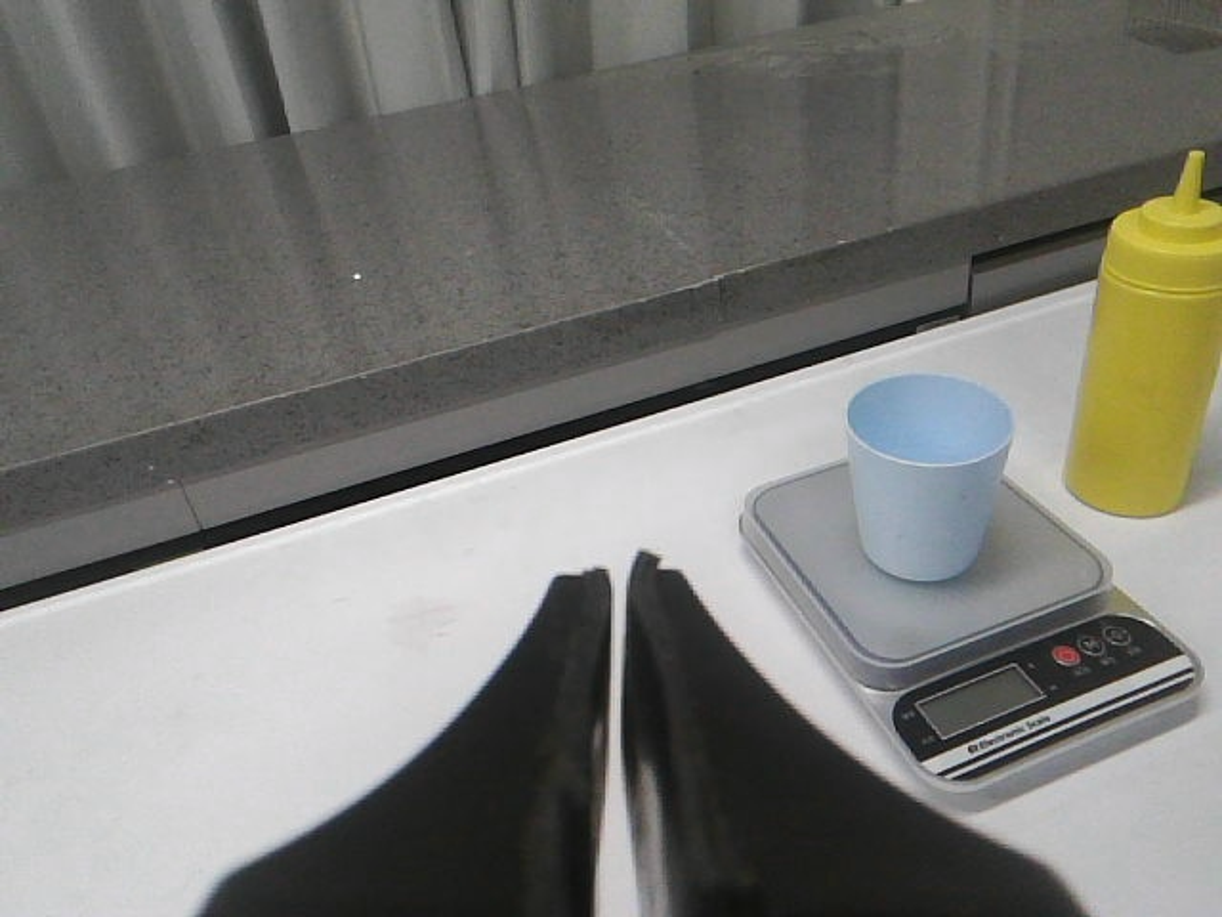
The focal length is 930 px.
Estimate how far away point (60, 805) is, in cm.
45.7
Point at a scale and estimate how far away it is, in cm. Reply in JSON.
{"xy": [1007, 673], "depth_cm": 43.4}
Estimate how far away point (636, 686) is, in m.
0.103
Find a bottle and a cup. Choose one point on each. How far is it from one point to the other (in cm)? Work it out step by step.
Bottle: pixel (1156, 325), depth ≈ 46.8 cm
Cup: pixel (930, 438), depth ≈ 47.4 cm
Gap across the image ≈ 12.2 cm
Depth gap = 47.4 - 46.8 = 0.6 cm
Total distance = sqrt(gap across the image^2 + depth gap^2) = sqrt(12.2^2 + 0.6^2) = 12.2 cm
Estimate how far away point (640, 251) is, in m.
0.696
